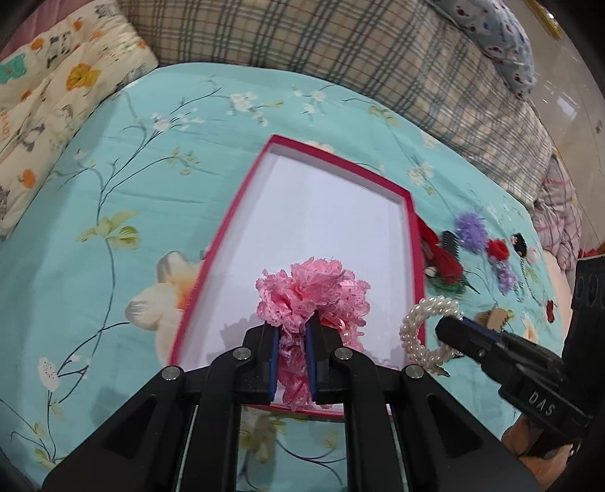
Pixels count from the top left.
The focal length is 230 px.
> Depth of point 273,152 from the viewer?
It's roughly 289mm from the lens.
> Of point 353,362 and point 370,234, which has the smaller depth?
That's point 353,362.
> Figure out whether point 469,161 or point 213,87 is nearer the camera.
Point 213,87, by the look of it.
